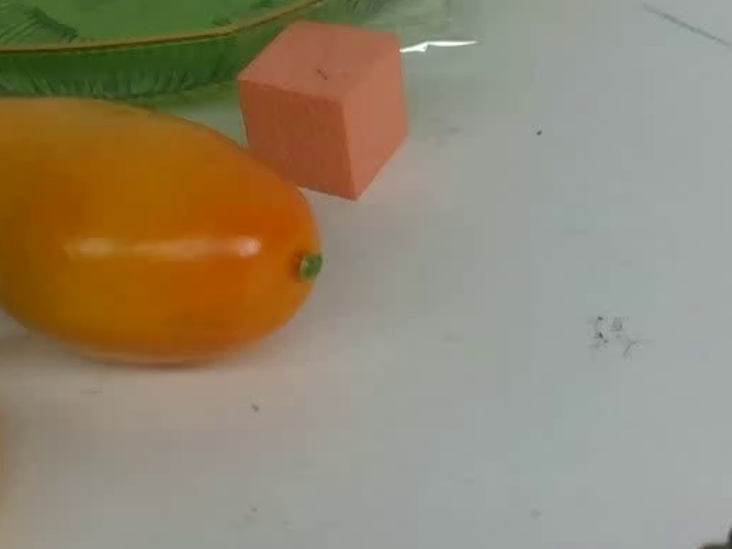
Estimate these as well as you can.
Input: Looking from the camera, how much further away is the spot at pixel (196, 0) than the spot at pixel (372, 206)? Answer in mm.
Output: 100 millimetres
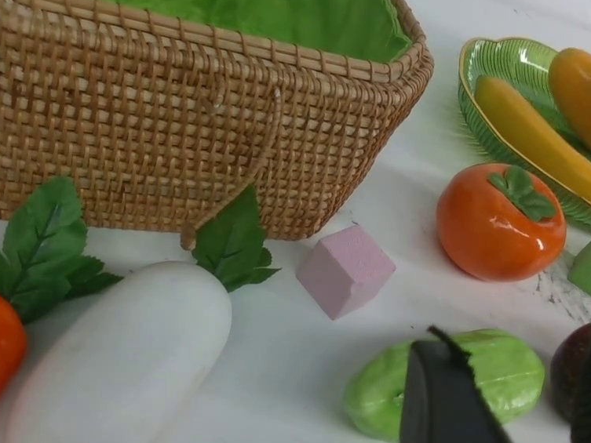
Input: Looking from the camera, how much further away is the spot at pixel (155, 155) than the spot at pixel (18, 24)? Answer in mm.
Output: 68 millimetres
